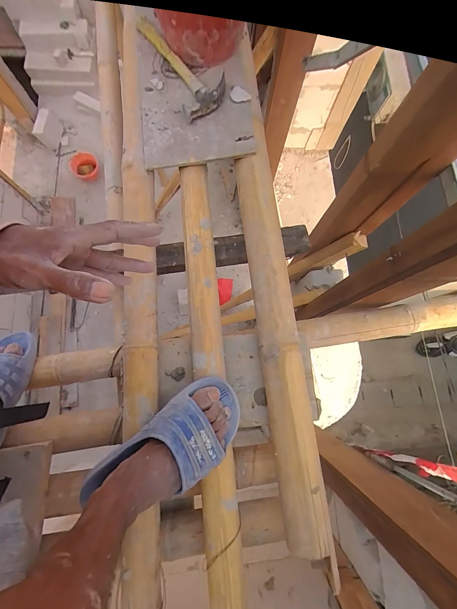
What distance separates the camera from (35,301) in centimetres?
210.1

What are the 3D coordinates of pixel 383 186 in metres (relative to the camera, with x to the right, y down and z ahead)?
(0.288, -0.219, 0.511)

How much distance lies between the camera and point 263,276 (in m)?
0.477

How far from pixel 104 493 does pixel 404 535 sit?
0.462 metres

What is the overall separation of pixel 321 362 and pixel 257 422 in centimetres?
175.8

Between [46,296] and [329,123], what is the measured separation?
98.36 inches

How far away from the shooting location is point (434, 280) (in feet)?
1.362

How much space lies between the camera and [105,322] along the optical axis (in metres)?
2.246

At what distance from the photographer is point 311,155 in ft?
7.407

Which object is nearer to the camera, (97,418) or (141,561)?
(141,561)

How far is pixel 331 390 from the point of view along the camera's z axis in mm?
2061

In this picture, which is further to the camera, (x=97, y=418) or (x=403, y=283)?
(x=97, y=418)

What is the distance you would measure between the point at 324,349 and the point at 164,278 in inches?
53.21

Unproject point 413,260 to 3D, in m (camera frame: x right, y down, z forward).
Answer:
(0.254, -0.060, 0.377)

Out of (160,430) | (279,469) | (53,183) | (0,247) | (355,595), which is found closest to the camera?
(0,247)

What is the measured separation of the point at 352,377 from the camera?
2040 mm

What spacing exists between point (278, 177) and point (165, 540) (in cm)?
239.5

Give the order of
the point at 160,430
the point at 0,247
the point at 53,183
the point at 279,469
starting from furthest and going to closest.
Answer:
the point at 53,183 → the point at 279,469 → the point at 160,430 → the point at 0,247

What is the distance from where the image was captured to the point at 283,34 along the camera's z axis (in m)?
0.900

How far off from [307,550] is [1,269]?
1.658ft

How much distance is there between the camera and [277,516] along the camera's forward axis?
48.2cm

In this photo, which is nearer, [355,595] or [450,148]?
[450,148]

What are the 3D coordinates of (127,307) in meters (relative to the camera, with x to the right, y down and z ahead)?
(-0.171, 0.005, 0.466)
